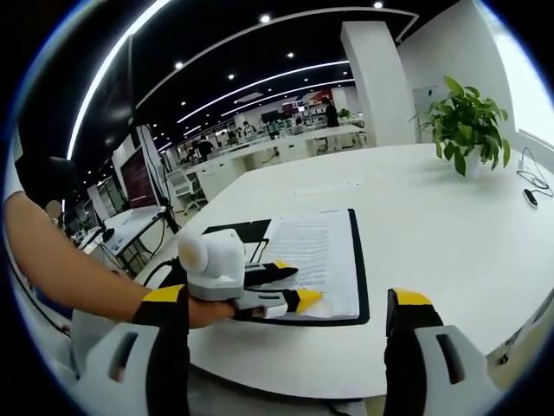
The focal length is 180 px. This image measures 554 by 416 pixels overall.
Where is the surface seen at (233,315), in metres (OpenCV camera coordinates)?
(-0.061, 0.124, 0.190)

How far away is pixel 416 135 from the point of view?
7.436ft

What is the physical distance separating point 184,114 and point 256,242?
19.950 feet

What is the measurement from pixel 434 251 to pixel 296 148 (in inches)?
91.45

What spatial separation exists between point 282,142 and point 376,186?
2.215 m

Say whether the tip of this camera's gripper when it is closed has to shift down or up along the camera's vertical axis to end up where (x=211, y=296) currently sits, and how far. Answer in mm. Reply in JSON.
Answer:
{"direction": "down", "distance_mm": 30}

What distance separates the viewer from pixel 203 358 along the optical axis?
0.196 meters

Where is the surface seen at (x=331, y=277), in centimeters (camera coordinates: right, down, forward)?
(7.7, 10.7, 27.9)

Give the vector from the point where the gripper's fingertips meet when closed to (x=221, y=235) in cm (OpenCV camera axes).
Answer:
(-7.3, -3.7, 6.6)

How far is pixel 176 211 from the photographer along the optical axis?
3.187 metres

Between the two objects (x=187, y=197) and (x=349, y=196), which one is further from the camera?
(x=187, y=197)

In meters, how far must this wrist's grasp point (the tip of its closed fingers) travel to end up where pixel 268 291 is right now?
0.109

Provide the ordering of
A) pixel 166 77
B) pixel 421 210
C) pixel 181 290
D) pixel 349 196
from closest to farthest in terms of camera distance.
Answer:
pixel 181 290, pixel 421 210, pixel 349 196, pixel 166 77

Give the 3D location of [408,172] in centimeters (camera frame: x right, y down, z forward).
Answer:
(48.1, -15.6, 58.0)

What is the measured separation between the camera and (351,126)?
9.004 ft

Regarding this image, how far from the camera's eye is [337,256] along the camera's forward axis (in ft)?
1.054

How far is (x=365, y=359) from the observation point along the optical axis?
0.501 ft

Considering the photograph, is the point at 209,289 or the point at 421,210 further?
the point at 421,210

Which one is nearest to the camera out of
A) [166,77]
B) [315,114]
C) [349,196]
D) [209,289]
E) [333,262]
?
[209,289]

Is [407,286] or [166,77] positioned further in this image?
[166,77]

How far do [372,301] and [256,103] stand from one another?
6.905m

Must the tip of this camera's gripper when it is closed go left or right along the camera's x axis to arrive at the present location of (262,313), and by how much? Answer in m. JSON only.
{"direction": "left", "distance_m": 0.031}

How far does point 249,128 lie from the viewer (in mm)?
5686

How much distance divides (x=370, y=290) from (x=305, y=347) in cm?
13.0

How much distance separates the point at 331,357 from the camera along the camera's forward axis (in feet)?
0.560

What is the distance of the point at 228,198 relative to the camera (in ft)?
2.774

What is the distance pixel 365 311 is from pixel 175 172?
356.0 centimetres
